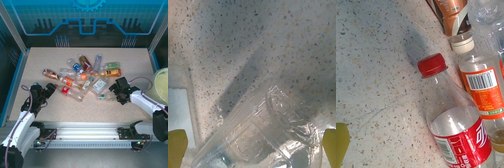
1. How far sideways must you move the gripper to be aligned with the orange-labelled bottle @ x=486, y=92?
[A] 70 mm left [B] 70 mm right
B
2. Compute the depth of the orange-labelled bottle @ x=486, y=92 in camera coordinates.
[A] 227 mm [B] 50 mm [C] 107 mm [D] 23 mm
A
